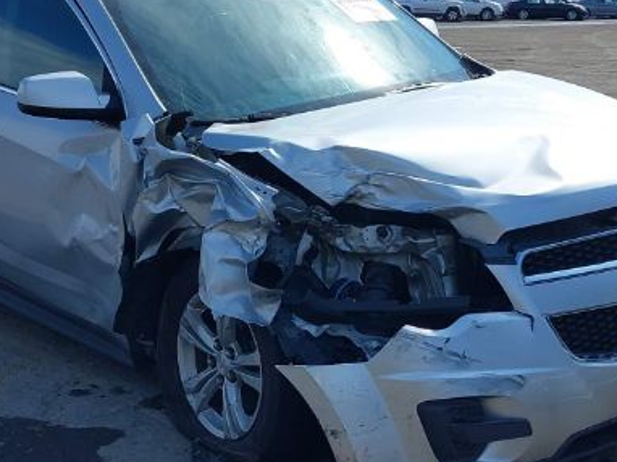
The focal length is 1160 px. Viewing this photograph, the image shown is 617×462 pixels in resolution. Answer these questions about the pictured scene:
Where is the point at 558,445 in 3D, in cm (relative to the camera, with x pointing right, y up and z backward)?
(80, -69, -373)

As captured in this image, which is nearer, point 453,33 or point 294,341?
point 294,341

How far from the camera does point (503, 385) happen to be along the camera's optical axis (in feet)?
11.8

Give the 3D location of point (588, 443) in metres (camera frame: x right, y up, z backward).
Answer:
(0.92, -0.70, -3.82)

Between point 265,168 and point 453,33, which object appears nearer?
point 265,168

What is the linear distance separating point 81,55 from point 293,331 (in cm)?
177

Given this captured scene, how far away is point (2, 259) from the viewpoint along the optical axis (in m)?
5.47

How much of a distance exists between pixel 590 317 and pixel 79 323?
2292 millimetres

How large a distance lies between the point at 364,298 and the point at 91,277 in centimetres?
146

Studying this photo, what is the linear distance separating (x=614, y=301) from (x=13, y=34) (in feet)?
10.1

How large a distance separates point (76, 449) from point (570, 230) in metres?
2.15

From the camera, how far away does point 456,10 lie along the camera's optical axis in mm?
59817

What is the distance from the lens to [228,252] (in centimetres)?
401

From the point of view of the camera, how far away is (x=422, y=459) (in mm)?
3673

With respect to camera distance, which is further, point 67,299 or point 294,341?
point 67,299

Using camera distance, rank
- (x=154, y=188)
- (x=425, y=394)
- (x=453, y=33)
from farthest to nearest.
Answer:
(x=453, y=33)
(x=154, y=188)
(x=425, y=394)

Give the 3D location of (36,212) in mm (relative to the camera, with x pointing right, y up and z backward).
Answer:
(-1206, 82, -5110)

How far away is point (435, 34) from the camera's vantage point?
5.94 meters

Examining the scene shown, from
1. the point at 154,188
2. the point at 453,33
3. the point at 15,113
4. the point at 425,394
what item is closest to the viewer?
the point at 425,394

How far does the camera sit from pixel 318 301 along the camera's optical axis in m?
3.84

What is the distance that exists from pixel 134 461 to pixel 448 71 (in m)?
2.35

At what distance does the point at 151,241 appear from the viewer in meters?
4.42

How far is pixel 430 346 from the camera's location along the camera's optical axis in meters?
3.60
